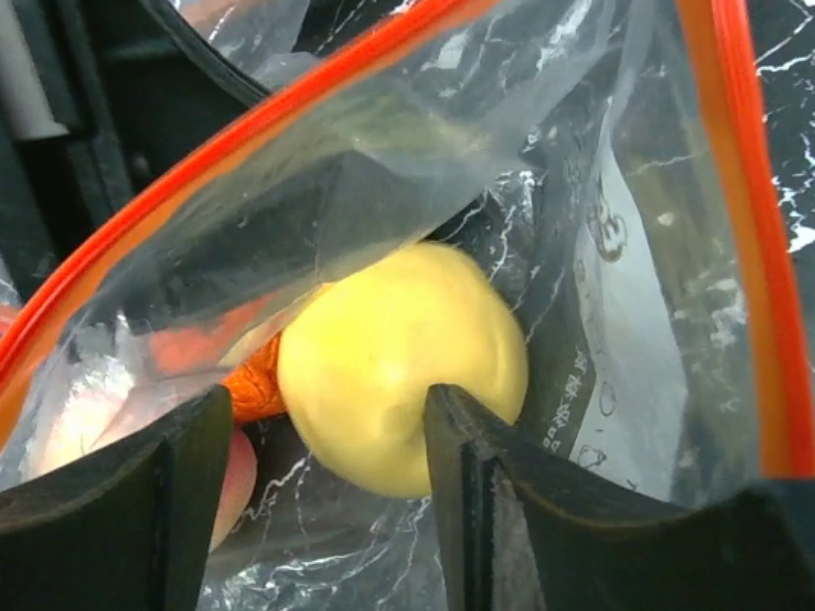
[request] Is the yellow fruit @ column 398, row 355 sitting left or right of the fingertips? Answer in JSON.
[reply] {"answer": "right"}
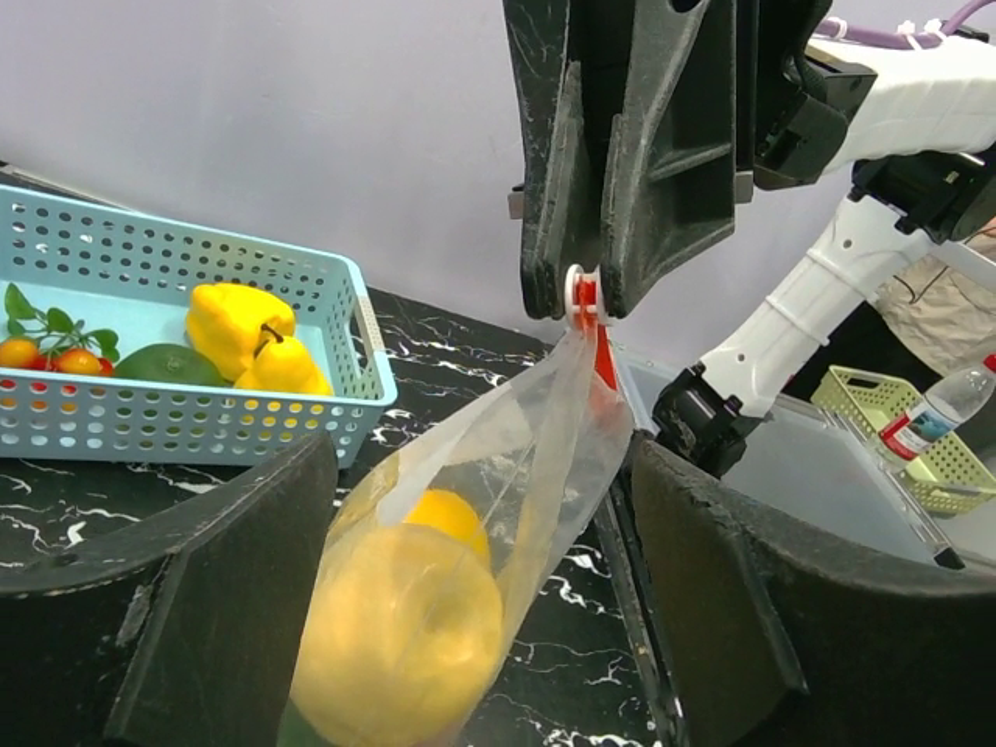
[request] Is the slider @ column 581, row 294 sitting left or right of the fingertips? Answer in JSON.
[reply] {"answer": "right"}
